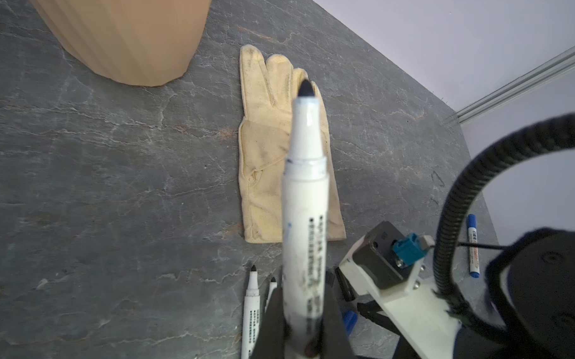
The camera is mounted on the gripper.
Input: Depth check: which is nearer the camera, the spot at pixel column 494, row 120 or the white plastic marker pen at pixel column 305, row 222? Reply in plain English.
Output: Should be the white plastic marker pen at pixel column 305, row 222.
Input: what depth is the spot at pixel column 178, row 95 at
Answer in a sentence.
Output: It's about 22.9 cm away.
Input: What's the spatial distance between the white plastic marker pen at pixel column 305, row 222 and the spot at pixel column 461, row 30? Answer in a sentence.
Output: It comes to 68.7 cm.
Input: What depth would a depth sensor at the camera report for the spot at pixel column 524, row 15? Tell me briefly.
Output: Looks like 45.2 cm.
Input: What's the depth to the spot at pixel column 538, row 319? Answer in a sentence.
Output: Its depth is about 7.9 cm.
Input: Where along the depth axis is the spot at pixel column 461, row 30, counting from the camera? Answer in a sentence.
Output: That's 48.7 cm.
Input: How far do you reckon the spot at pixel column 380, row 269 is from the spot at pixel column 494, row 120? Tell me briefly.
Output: About 79.4 cm, straight-line.
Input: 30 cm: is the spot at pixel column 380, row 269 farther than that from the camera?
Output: No
